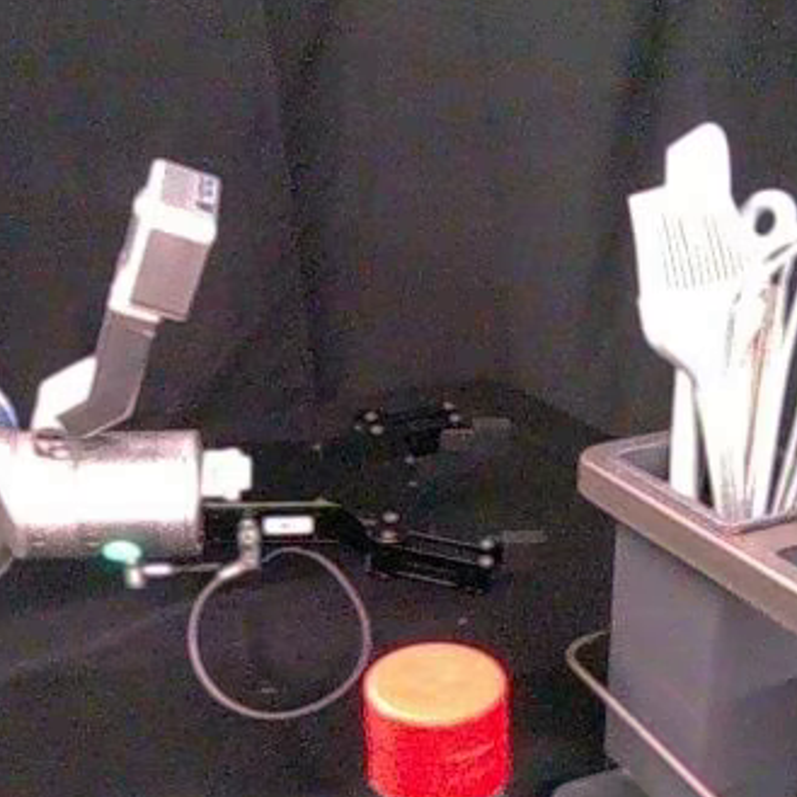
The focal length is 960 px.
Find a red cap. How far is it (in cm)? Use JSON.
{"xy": [434, 696], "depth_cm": 18.9}
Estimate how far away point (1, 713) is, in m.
0.486
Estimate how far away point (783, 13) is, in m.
0.776
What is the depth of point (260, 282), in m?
0.816
